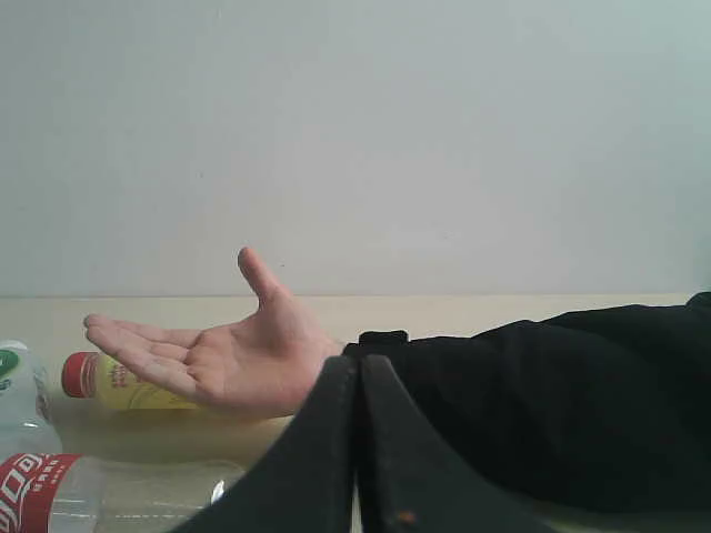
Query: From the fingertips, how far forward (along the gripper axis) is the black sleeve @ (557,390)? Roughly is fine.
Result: 14 cm
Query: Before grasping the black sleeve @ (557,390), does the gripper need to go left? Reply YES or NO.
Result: NO
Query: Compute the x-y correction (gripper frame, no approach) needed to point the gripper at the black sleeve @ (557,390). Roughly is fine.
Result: right: 11 cm; down: 10 cm
